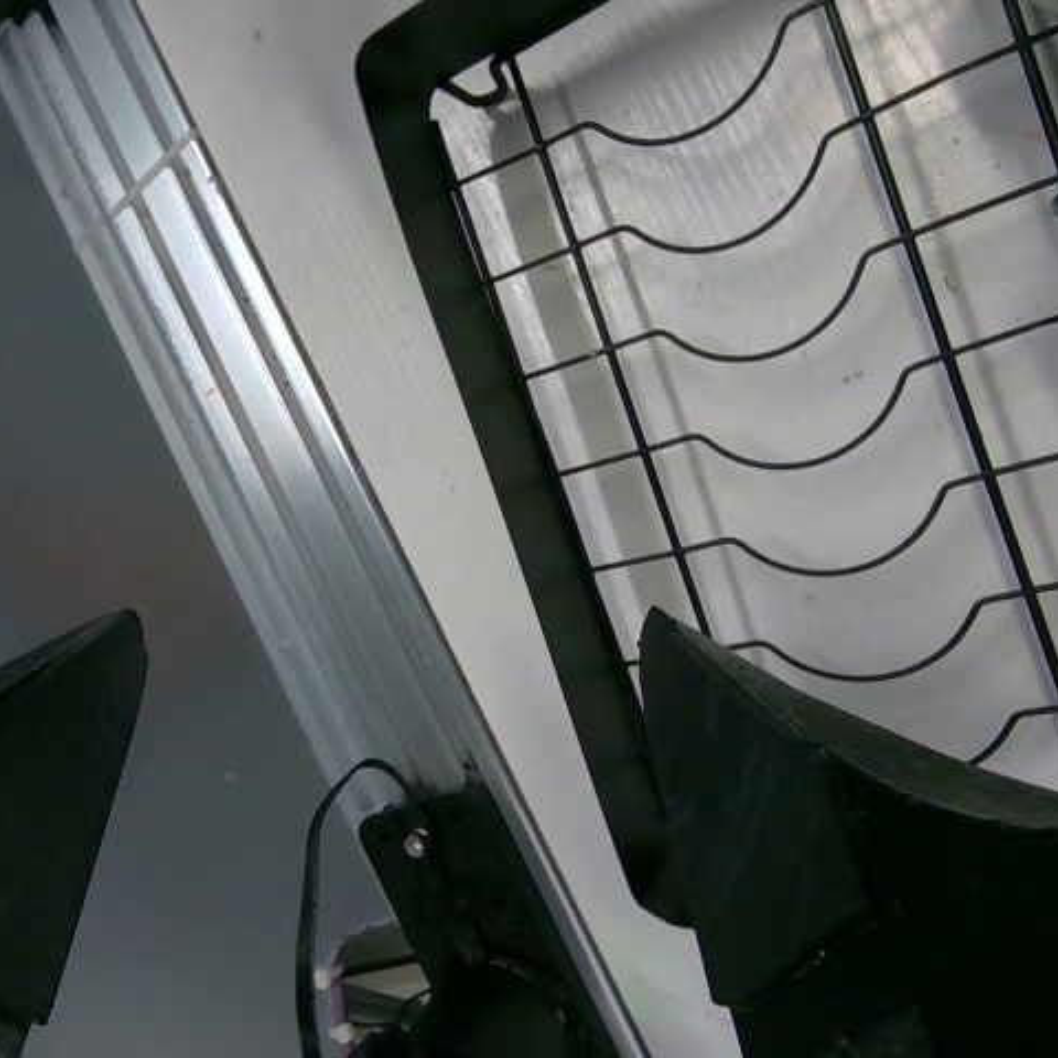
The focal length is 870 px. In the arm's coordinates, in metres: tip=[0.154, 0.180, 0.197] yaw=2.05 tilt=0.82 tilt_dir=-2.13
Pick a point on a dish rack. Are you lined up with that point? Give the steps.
Dish rack: pixel (765, 303)
Going straight down, the gripper lands at: (649, 492)
Error right in the picture ≈ 0.034 m
Error up in the picture ≈ 0.063 m
Picture right, in the arm's axes = (cos(yaw), sin(yaw)) = (cos(2.05), sin(2.05)) = (-0.461, 0.887)
Picture up, in the arm's axes = (-sin(yaw), cos(yaw)) = (-0.887, -0.461)
Move = error right · picture right + error up · picture up = 0.034 · (-0.461, 0.887) + 0.063 · (-0.887, -0.461) = (-0.072, 0.001) m
Goal = tip + move = (0.154, 0.180) + (-0.072, 0.001) = (0.082, 0.181) m
Distance to move = √((-0.072)² + 0.001²) = 0.072 m
Lined up (within 0.02 m)? 0.072 ≥ 0.02, so no
